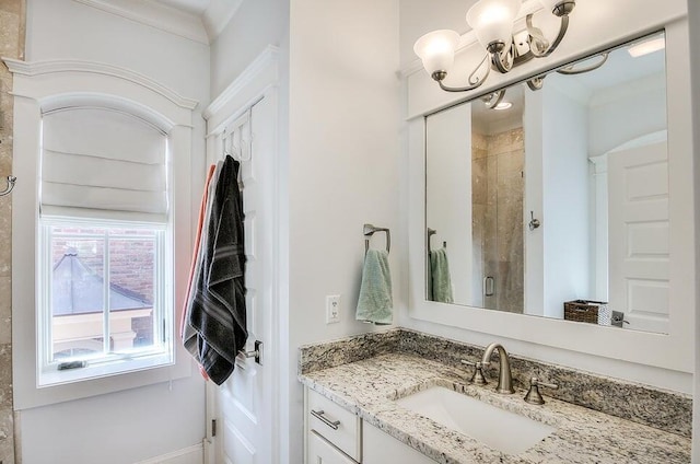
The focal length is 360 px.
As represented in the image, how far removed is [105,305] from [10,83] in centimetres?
122

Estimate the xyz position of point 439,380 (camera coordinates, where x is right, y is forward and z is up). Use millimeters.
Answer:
(354, 1424, -589)

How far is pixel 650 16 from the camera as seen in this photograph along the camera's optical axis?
1051 mm

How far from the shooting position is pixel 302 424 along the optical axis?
1486 millimetres

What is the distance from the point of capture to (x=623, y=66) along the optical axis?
1.13 m

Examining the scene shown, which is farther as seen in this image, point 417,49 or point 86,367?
point 86,367

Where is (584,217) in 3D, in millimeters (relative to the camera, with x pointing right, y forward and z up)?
(794, 1214, 50)

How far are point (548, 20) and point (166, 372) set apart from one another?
254cm

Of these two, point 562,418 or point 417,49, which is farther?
point 417,49

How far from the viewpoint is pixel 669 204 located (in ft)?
3.37

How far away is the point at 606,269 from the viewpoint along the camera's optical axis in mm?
1160

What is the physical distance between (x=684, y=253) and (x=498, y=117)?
78 cm

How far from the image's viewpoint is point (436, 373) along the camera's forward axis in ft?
4.87

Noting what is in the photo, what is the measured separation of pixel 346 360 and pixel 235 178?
1.07m

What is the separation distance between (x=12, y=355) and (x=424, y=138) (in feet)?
7.40

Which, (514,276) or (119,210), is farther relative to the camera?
(119,210)

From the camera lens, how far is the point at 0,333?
171cm

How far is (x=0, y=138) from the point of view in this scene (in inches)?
67.7

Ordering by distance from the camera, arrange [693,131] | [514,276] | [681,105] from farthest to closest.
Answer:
[514,276] → [681,105] → [693,131]

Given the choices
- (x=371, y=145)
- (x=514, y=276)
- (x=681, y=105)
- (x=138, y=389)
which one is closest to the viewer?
(x=681, y=105)

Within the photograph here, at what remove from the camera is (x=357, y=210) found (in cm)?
170

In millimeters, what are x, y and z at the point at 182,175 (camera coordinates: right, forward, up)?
(-1049, 2240, 352)

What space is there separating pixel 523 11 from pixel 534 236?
83 centimetres
